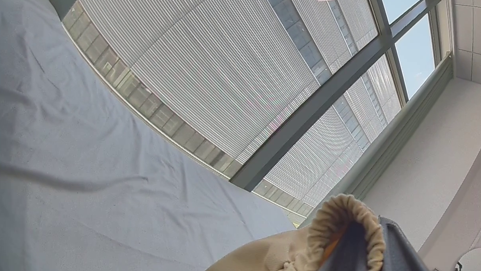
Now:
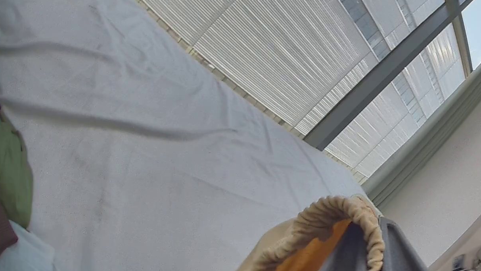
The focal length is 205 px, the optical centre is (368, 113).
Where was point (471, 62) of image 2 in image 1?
[406, 92]
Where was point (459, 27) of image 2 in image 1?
[392, 58]
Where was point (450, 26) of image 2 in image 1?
[384, 57]
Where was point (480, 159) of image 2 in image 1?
[419, 186]
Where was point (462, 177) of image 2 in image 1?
[403, 206]
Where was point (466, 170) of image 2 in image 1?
[406, 198]
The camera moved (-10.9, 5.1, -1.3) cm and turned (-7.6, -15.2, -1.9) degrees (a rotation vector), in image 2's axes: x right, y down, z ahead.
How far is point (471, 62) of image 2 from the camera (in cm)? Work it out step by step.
In image 1: (406, 92)
Lens distortion: too large to triangulate
Depth ≈ 211.7 cm
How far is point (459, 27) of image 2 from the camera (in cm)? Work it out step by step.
In image 1: (392, 58)
Lens distortion: too large to triangulate
Depth ≈ 172.5 cm
